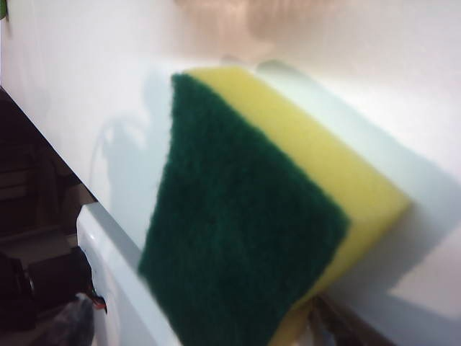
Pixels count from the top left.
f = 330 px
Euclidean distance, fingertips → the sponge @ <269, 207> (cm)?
3.7 centimeters

